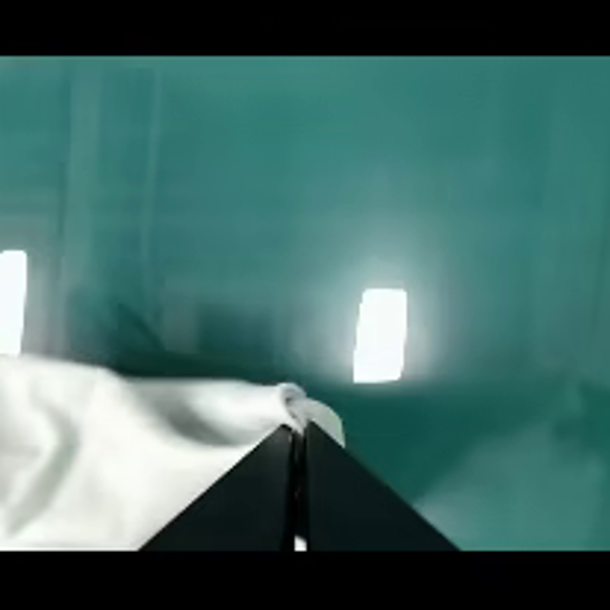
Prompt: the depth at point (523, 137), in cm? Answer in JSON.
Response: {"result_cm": 32}

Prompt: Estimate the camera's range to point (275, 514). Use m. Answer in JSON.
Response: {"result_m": 0.12}

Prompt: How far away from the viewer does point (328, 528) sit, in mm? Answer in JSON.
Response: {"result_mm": 109}

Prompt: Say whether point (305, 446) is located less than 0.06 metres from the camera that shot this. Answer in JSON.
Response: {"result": false}

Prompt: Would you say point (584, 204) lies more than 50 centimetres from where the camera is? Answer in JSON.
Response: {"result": false}

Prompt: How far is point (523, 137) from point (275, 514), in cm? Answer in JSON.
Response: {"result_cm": 25}

